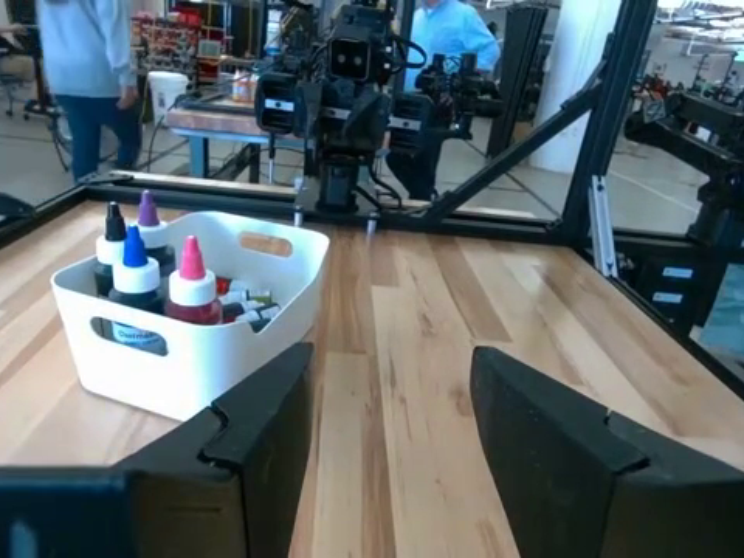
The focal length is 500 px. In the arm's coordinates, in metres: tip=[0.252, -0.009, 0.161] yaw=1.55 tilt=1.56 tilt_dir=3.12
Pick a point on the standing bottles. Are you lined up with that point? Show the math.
Standing bottles: pixel (148, 268)
Where the gripper would land if it went straight down: below the picture
Gap right in the picture ≈ -0.138 m
Gap up in the picture ≈ 0.208 m
Picture right, in the arm's axes = (cos(yaw), sin(yaw)) = (cos(1.55), sin(1.55)) = (0.021, 1.000)
Picture up, in the arm's axes = (-sin(yaw), cos(yaw)) = (-1.000, 0.021)
Move = gap right × picture right + gap up × picture up = -0.138 × (0.021, 1.000) + 0.208 × (-1.000, 0.021) = (-0.211, -0.134) m
New position = tip + move = (0.252, -0.009) + (-0.211, -0.134) = (0.041, -0.143) m
Distance to move = √((-0.211)² + (-0.134)²) = 0.250 m
Lined up (within 0.02 m)? 0.250 ≥ 0.02, so no
